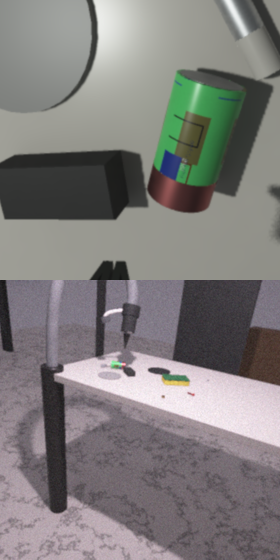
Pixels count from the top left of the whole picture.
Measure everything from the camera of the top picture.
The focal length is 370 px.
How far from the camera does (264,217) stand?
0.20 meters

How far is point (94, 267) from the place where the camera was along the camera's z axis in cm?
24.1

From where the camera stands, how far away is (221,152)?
6.57 inches

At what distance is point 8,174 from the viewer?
0.687ft

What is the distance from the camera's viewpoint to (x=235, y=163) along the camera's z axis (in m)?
0.19

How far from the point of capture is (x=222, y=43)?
0.18m

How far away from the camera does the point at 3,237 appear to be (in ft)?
0.84

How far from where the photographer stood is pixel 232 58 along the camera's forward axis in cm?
17.7

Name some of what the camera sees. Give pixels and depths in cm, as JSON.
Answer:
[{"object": "battery", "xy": [194, 140], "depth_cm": 16.1}, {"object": "coaster", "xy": [15, 27], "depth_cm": 20.4}, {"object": "block", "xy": [61, 185], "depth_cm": 20.1}]
